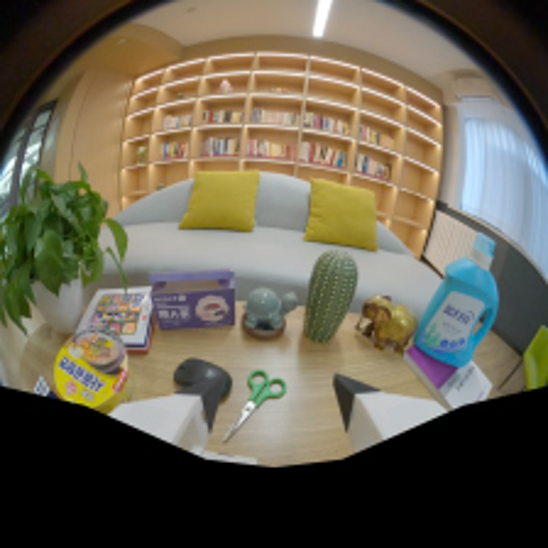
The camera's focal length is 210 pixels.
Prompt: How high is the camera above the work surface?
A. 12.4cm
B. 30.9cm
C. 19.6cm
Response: B.

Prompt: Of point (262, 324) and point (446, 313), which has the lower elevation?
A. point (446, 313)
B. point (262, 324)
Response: B.

